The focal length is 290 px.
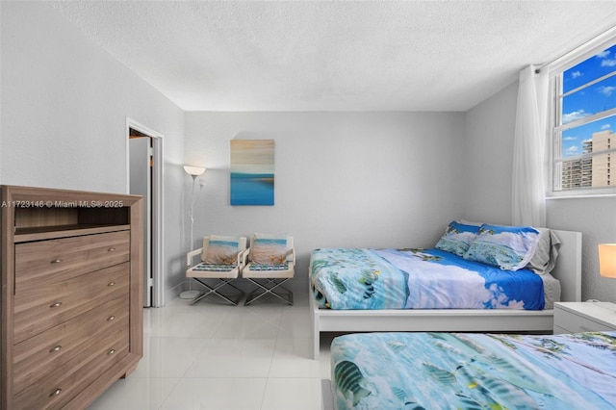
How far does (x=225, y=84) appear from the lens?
341cm

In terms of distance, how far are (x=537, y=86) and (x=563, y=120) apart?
17.3 inches

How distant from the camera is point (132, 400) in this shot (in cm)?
196

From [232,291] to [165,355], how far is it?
70.9 inches

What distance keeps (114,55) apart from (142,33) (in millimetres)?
578

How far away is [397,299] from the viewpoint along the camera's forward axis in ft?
8.38

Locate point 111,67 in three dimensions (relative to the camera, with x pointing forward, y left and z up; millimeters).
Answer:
(2746, 1842, 1284)

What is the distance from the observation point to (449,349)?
4.30 feet

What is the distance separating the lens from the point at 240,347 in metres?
2.69

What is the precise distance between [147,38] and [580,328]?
399 centimetres

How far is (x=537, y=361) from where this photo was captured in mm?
1201

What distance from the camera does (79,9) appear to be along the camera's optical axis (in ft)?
6.97

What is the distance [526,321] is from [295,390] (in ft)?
6.86

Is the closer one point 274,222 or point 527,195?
point 527,195

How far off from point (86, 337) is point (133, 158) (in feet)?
8.65

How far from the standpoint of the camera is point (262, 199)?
437cm

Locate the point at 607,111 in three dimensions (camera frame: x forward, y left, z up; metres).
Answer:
(2.43, -2.48, 0.78)

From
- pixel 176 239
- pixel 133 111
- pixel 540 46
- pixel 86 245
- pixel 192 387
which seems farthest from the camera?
pixel 176 239

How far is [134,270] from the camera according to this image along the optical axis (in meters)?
2.23

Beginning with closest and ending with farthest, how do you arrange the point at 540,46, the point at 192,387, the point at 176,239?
the point at 192,387
the point at 540,46
the point at 176,239

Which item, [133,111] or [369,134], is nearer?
[133,111]

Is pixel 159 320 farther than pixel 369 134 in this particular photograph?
No

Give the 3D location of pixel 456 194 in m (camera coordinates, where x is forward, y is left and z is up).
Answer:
(4.38, -2.22, 0.15)
